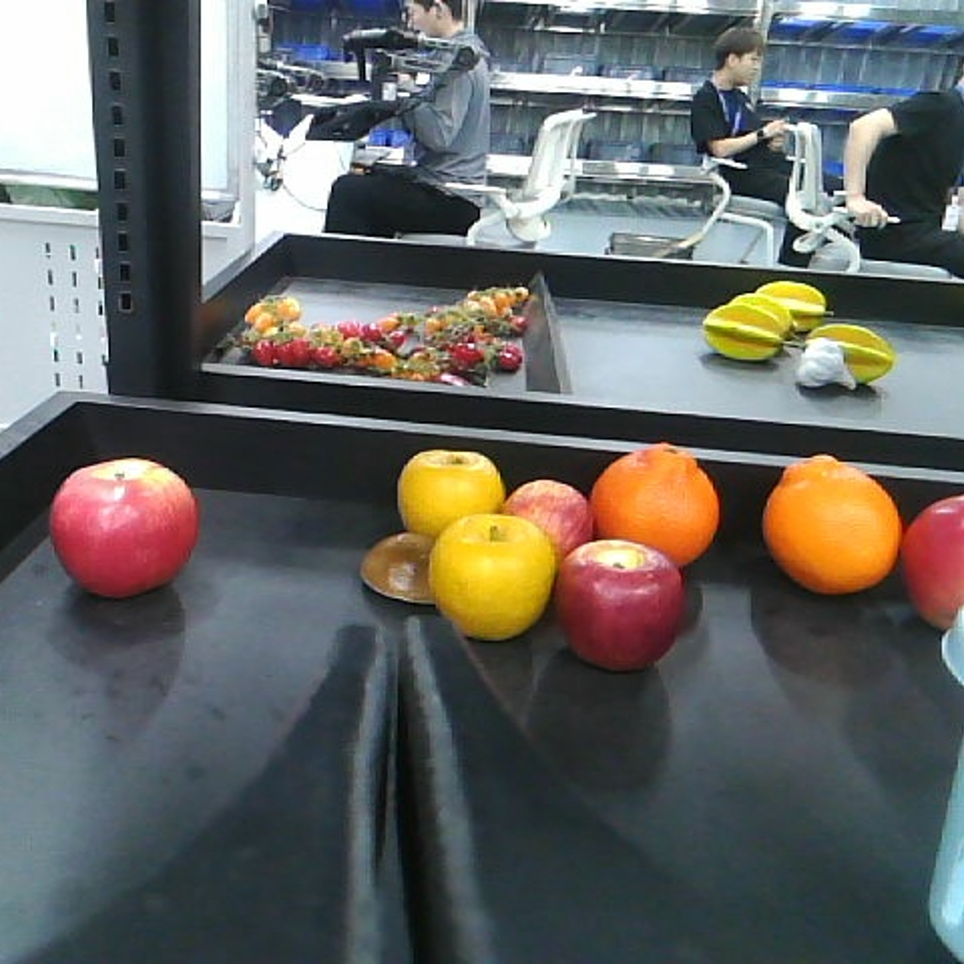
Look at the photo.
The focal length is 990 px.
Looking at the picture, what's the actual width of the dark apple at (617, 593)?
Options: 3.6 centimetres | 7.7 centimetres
7.7 centimetres
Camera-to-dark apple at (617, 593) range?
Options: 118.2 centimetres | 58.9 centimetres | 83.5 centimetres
58.9 centimetres
